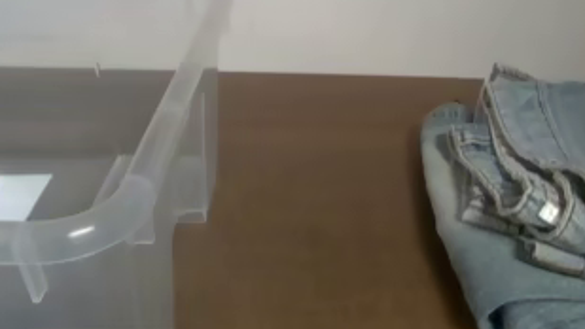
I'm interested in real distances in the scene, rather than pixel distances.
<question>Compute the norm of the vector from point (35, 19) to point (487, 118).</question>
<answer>Straight line: 31.9 cm.</answer>
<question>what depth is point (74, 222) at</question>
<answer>Roughly 19.2 cm.</answer>
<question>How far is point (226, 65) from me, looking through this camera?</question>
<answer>It's roughly 63.8 cm from the lens.</answer>
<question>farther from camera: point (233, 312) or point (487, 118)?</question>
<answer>Point (487, 118) is farther.</answer>
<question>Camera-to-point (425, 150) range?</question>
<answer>Roughly 44.7 cm from the viewpoint.</answer>
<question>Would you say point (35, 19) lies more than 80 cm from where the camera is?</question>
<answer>no</answer>
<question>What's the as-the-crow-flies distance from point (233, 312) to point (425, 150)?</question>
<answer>Roughly 19.0 cm in a straight line.</answer>
